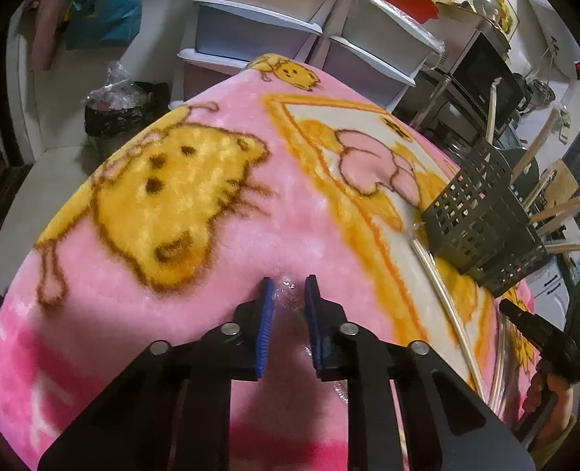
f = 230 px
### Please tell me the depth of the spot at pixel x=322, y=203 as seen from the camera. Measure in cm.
17.8 cm.

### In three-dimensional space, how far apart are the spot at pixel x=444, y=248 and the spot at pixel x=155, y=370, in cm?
24.6 cm.

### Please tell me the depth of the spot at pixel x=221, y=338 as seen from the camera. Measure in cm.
7.3 cm.

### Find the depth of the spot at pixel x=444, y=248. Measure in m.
0.197 m.

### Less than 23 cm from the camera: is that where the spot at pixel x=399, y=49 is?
No.

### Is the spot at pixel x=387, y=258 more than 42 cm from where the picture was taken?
No.

